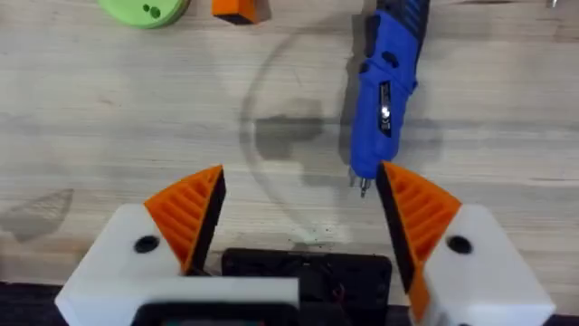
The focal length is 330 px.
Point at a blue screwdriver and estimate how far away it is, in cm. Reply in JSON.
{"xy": [396, 23], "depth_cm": 28.1}
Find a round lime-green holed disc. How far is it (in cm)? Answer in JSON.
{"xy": [147, 14], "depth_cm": 30.4}
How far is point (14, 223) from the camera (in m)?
0.401
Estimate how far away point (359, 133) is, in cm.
31.1
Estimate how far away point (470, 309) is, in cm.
8.6
